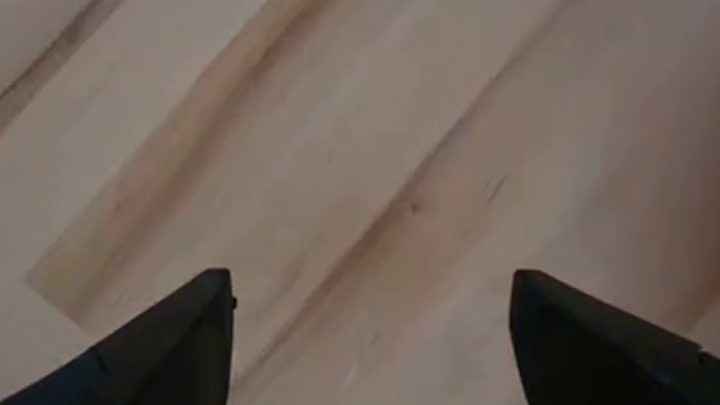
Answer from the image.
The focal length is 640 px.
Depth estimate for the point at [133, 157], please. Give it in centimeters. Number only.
25.7
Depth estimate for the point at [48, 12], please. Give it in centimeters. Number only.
25.1
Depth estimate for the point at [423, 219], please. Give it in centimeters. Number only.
27.6
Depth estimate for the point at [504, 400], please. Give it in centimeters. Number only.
28.4
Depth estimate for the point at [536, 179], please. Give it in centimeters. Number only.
28.3
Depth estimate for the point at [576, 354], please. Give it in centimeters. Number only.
8.7
